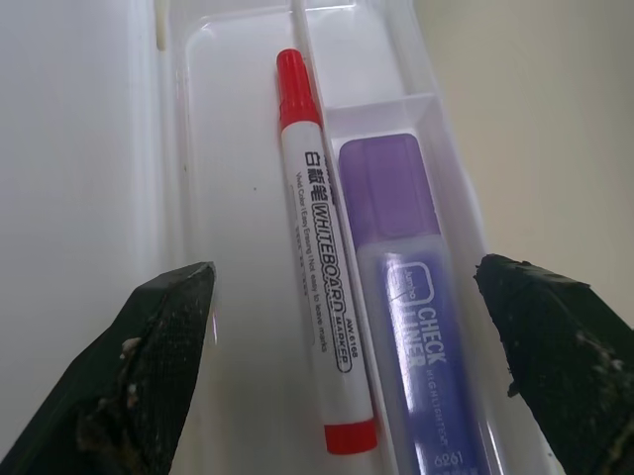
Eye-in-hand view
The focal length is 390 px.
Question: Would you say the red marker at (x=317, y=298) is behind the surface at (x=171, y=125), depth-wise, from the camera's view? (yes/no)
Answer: No

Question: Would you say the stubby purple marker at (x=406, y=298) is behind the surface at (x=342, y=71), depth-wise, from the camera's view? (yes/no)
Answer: No

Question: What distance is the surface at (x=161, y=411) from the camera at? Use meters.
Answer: 0.068 meters

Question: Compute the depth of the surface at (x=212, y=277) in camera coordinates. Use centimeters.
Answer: 10.2 centimeters

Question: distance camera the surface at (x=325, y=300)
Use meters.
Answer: 0.105 meters

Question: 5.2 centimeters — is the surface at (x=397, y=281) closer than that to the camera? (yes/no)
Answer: No

